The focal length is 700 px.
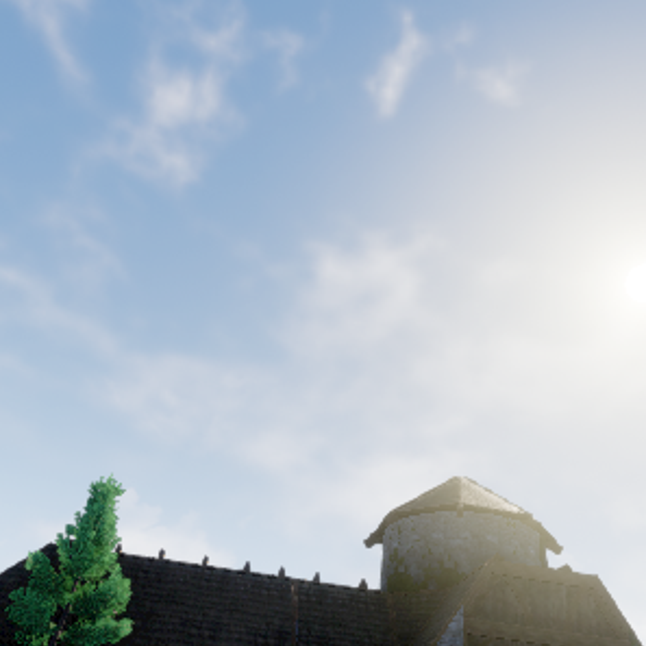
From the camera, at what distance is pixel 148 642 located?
56.4 feet

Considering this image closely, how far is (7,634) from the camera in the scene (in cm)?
1663

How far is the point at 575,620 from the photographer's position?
1683cm

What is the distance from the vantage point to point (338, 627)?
1903 centimetres

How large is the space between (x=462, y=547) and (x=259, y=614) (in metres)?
6.67

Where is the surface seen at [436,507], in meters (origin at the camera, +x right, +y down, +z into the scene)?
(3.69, 6.12, 21.79)

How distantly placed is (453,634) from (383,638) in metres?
3.66

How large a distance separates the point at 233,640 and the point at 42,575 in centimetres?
563

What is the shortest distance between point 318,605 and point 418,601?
3.06 meters

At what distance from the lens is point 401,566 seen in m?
21.7

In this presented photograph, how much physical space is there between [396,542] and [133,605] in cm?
876

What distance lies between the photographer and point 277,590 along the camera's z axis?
20.0 meters

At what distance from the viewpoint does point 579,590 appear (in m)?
17.3

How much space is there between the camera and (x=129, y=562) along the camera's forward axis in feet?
65.3

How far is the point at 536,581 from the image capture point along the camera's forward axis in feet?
56.7

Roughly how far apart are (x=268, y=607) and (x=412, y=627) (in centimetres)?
425

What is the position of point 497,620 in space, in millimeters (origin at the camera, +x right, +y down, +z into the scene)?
(4404, 7575, 16482)

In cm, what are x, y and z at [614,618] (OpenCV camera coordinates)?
(761, 777, 1701)
